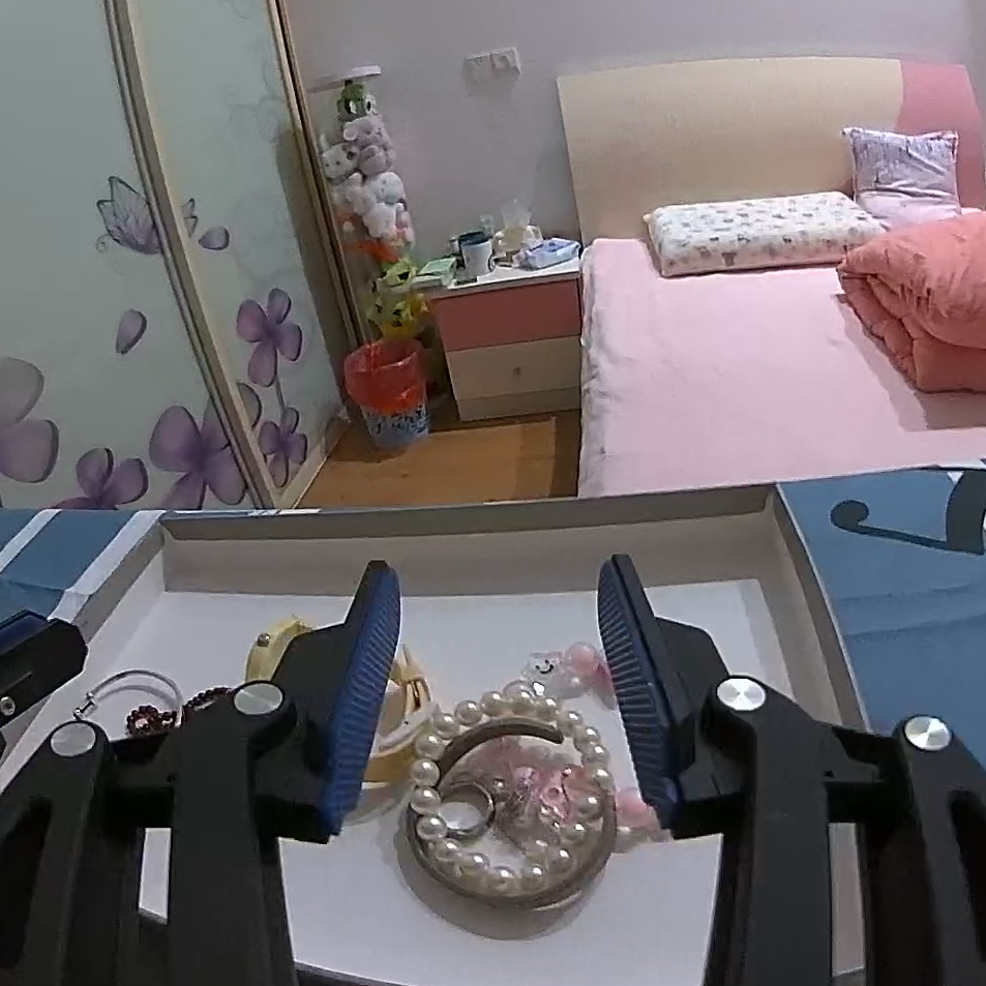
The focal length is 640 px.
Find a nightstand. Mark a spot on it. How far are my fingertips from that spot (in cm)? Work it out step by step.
Where the fingertips would meet: pixel (504, 591), depth ≈ 12.9 cm
Nightstand: pixel (509, 329), depth ≈ 192.9 cm
Ahead = object depth - fingertip depth = 192.9 - 12.9 = 180.0 cm
Right of the fingertips ≈ 2.9 cm
Down from the fingertips ≈ -29.5 cm
Total distance = √(ahead² + right² + down²) = √(180.0² + 2.9² + (-29.5)²) = 182.4 cm
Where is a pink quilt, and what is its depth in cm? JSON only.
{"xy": [739, 376], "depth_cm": 110.5}
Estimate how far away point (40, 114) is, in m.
0.940
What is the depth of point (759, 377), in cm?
108.1
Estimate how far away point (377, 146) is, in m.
1.877
